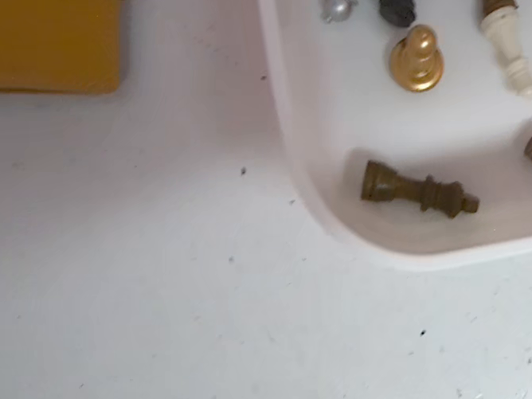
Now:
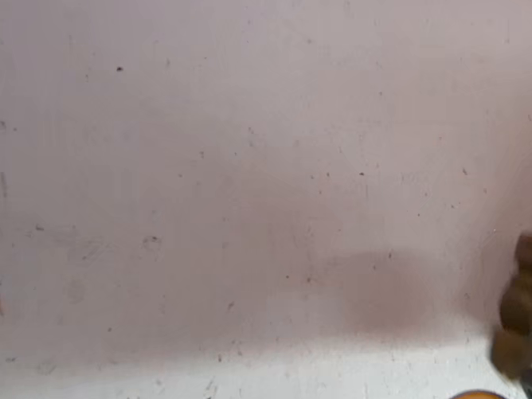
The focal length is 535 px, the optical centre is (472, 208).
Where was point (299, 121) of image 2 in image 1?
[28, 370]
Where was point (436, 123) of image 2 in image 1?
[123, 333]
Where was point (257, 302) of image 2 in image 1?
out of view
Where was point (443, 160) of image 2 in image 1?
[135, 355]
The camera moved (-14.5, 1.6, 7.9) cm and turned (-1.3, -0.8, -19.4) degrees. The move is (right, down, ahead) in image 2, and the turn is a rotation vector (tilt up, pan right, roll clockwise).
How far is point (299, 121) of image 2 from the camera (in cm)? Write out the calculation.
In image 1: (28, 370)
Lens distortion: small, but non-square pixels can throw off triangulation
Estimated depth: about 14.8 cm
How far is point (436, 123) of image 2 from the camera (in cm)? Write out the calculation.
In image 1: (123, 333)
Lens distortion: small, but non-square pixels can throw off triangulation
Estimated depth: about 15.5 cm
